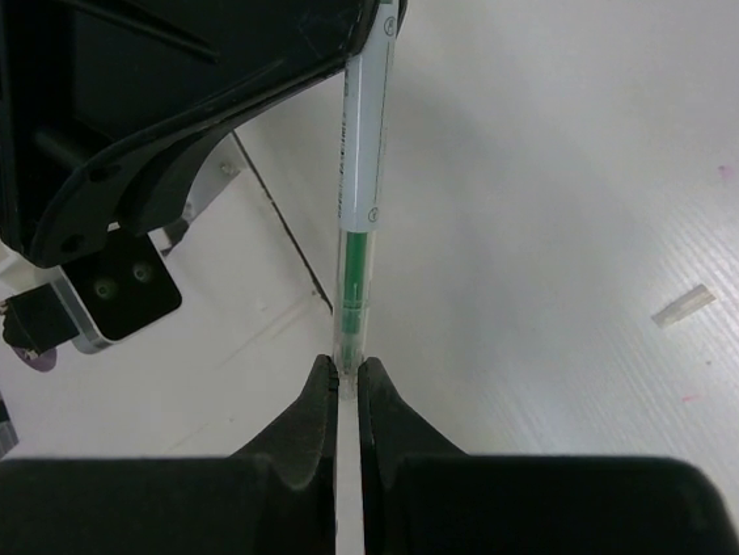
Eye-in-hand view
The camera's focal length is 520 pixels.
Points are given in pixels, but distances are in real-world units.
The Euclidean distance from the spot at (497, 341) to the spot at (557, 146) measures 0.132 m.
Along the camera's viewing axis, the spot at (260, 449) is 0.081 m out.
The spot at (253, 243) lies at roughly 0.443 m from the camera.
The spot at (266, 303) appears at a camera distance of 0.439 m.
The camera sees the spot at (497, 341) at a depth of 0.350 m.
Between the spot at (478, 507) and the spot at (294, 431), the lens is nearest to the spot at (478, 507).
